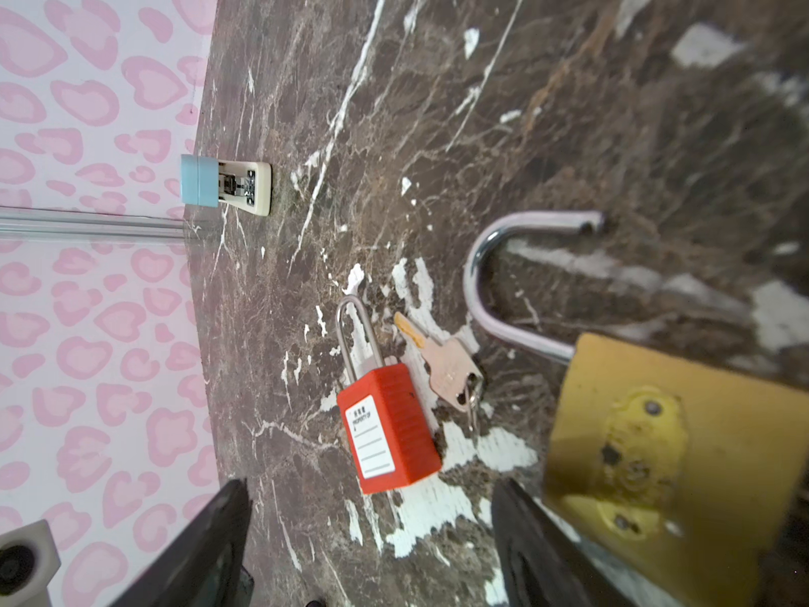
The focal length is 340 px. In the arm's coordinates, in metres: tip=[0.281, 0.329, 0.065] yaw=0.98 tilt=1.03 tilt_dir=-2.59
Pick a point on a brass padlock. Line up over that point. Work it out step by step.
Brass padlock: at (681, 445)
Going straight down, the gripper lands at: (487, 442)
Error right in the picture ≈ 0.056 m
Error up in the picture ≈ 0.027 m
Picture right, in the arm's axes = (cos(yaw), sin(yaw)) = (cos(0.98), sin(0.98)) = (0.557, 0.830)
Picture up, in the arm's axes = (-sin(yaw), cos(yaw)) = (-0.830, 0.557)
Move = error right · picture right + error up · picture up = 0.056 · (0.557, 0.830) + 0.027 · (-0.830, 0.557) = (0.009, 0.062) m
New position = tip + move = (0.281, 0.329) + (0.009, 0.062) = (0.290, 0.391) m
Distance to move = √(0.009² + 0.062²) = 0.063 m
Lined up to begin with (within 0.02 m)? 0.063 ≥ 0.02, so no
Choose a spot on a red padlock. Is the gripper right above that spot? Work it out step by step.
Red padlock: at (391, 441)
Going straight down, the gripper lands at: (487, 442)
Error right in the picture ≈ -0.030 m
Error up in the picture ≈ -0.006 m
Picture right, in the arm's axes = (cos(yaw), sin(yaw)) = (cos(0.98), sin(0.98)) = (0.557, 0.830)
Picture up, in the arm's axes = (-sin(yaw), cos(yaw)) = (-0.830, 0.557)
Move = error right · picture right + error up · picture up = -0.030 · (0.557, 0.830) + (-0.006) · (-0.830, 0.557) = (-0.012, -0.028) m
New position = tip + move = (0.281, 0.329) + (-0.012, -0.028) = (0.269, 0.301) m
Distance to move = √((-0.012)² + (-0.028)²) = 0.030 m
Lined up (within 0.02 m)? 0.030 ≥ 0.02, so no
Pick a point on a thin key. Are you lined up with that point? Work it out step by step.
Thin key: at (455, 376)
Going straight down, the gripper lands at: (487, 442)
Error right in the picture ≈ -0.015 m
Error up in the picture ≈ 0.020 m
Picture right, in the arm's axes = (cos(yaw), sin(yaw)) = (cos(0.98), sin(0.98)) = (0.557, 0.830)
Picture up, in the arm's axes = (-sin(yaw), cos(yaw)) = (-0.830, 0.557)
Move = error right · picture right + error up · picture up = -0.015 · (0.557, 0.830) + 0.020 · (-0.830, 0.557) = (-0.025, -0.001) m
New position = tip + move = (0.281, 0.329) + (-0.025, -0.001) = (0.256, 0.328) m
Distance to move = √((-0.025)² + (-0.001)²) = 0.025 m
Lined up (within 0.02 m)? 0.025 ≥ 0.02, so no
